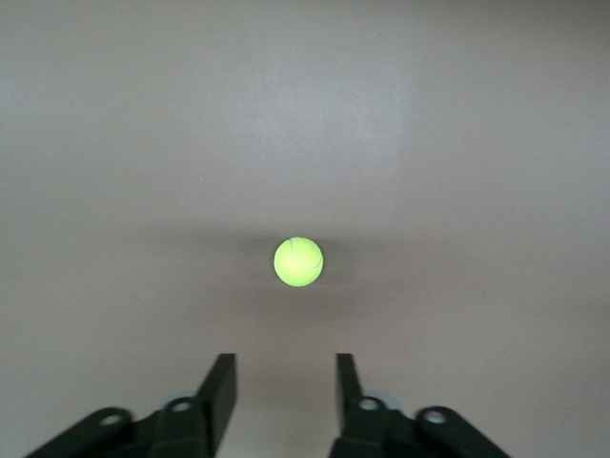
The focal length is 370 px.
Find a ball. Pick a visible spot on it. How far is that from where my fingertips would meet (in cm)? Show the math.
Where the fingertips would meet: at (284, 372), depth ≈ 16.4 cm
Ball: at (299, 262), depth ≈ 43.8 cm
Ahead = object depth − fingertip depth = 43.8 − 16.4 = 27.4 cm
Right of the fingertips ≈ 0.1 cm
Down from the fingertips ≈ -2.7 cm
Total distance = √(ahead² + right² + down²) = √(27.4² + 0.1² + (-2.7)²) = 27.5 cm
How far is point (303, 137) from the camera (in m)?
0.495
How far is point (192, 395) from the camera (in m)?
0.125
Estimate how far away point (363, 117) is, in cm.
48.9
